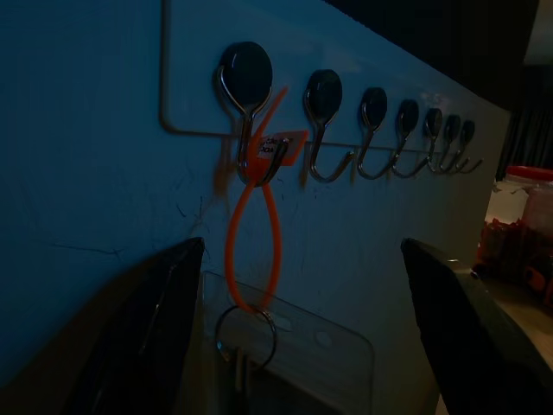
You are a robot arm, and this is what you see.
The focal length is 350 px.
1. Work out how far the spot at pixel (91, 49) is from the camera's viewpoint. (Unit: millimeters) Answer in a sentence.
The camera is separated from the spot at pixel (91, 49) by 81 millimeters.
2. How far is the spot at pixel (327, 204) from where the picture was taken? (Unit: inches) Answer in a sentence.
From the viewpoint of this photo, the spot at pixel (327, 204) is 7.1 inches away.
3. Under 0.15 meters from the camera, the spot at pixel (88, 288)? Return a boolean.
true
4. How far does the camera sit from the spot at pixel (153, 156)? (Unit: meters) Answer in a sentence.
The spot at pixel (153, 156) appears at a camera distance of 0.101 meters.
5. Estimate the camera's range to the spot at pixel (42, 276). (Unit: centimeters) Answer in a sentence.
From the lens, the spot at pixel (42, 276) is about 8.7 centimeters away.
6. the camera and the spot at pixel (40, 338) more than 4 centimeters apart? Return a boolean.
true
